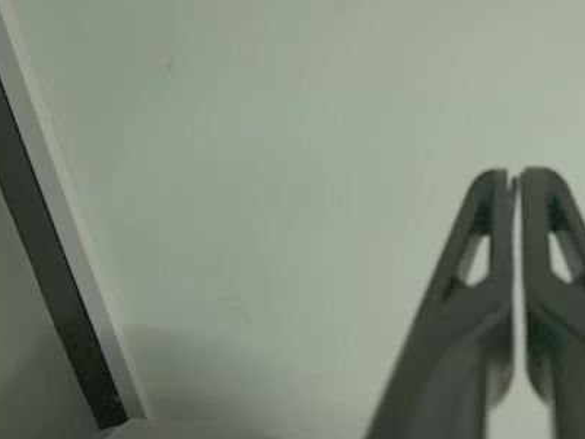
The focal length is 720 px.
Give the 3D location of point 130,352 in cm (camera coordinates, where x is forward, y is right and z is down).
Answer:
(92.0, -17.6, 14.9)

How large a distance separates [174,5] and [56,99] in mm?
162

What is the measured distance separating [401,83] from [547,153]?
151 millimetres

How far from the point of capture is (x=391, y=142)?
667 millimetres

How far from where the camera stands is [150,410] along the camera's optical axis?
3.192 feet

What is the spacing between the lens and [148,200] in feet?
2.56

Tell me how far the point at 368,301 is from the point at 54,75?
1.227ft

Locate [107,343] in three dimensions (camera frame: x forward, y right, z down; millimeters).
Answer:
(901, -197, 135)

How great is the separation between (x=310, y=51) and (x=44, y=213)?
1.114 ft

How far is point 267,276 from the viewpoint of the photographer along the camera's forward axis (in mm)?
802

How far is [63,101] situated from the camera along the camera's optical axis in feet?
2.40

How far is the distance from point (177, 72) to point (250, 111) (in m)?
0.07

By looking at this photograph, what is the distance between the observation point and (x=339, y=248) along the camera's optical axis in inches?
29.81

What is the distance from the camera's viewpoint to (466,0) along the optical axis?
0.57 m

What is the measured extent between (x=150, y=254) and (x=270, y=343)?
164 millimetres

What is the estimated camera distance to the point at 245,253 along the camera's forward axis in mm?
789

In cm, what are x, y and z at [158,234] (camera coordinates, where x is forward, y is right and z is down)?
(80.2, -13.1, 1.2)

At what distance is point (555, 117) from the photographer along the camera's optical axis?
1.988ft
